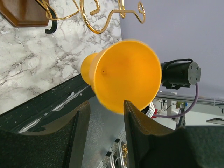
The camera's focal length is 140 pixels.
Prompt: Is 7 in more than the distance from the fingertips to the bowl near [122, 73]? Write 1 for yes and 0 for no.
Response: 1

